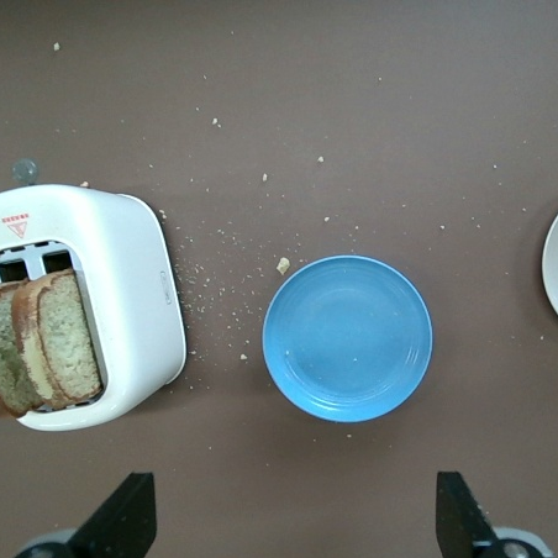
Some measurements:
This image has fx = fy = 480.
If only the right half of the picture were kept, would the slice @ 47,314 be cropped out? yes
Would the right arm have the shorter reach to the slice @ 47,314, if arms stood at the photo's left and right edges? no
